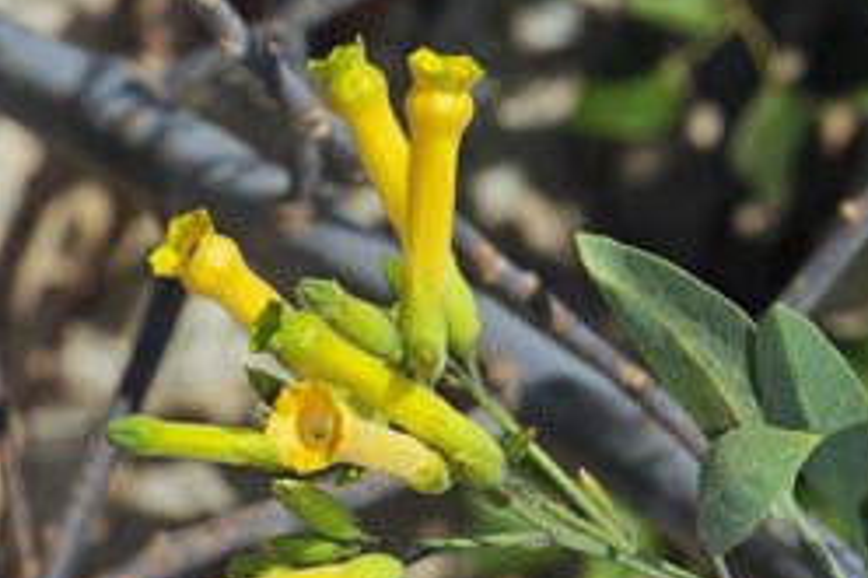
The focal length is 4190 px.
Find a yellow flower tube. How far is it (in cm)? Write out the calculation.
Pixel: (432, 201)
Edges: (418, 380), (439, 54)
Size in pixels = sqrt((439 - 418)**2 + (380 - 54)**2) = 327 px
Physical size ~ 3.7 cm
Distance = focal length * physical size / size in pixels = 4190 * 3.7 / 327 = 47.4 cm
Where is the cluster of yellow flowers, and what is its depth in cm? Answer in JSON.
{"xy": [348, 383], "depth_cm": 45.9}
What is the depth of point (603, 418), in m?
0.60
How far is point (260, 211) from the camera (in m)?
0.63
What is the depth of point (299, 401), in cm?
45.5
